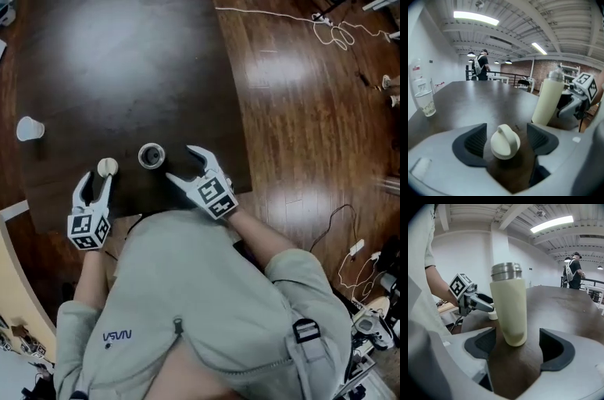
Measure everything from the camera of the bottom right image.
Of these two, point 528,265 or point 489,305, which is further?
point 528,265

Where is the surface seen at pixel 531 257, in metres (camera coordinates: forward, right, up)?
(1.931, 1.036, 1.938)

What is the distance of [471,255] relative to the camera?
3.595 feet

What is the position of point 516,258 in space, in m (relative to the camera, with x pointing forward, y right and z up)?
(1.667, 0.309, 1.508)

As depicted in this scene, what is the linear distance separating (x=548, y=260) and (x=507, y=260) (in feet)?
10.541

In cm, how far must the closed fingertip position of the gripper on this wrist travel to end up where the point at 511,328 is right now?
2.3

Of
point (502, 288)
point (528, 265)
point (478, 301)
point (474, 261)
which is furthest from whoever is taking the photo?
point (528, 265)

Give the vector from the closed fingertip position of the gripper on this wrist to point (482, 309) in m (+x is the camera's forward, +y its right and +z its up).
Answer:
(0.085, -0.091, 0.025)

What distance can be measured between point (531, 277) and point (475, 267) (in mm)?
2115

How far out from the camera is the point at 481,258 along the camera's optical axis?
1.231m

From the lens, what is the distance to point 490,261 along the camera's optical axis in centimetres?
135.9

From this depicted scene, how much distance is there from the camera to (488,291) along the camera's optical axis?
1.574 m

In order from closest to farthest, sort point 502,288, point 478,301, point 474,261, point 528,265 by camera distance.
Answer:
point 502,288 → point 478,301 → point 474,261 → point 528,265

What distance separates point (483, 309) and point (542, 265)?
11.689 feet

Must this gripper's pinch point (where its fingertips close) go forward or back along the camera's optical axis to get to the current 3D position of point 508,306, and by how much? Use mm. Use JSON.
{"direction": "back", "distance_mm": 31}

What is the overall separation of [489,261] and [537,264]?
217.9cm

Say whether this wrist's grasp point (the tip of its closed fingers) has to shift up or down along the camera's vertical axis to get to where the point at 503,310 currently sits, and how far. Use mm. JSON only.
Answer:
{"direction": "up", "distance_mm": 40}

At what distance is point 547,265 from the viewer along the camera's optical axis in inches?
100.20

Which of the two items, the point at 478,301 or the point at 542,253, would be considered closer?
the point at 478,301

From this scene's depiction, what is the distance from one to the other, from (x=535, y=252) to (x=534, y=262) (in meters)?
0.563

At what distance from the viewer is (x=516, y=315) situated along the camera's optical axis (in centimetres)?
7.9

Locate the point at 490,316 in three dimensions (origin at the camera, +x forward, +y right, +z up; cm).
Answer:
(20.2, -5.7, -5.2)

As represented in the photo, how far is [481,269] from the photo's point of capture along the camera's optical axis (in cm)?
132.3

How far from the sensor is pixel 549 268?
2.704 meters

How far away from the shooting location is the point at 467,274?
3.944ft

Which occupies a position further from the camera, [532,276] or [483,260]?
[532,276]

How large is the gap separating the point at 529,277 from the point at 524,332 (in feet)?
8.140
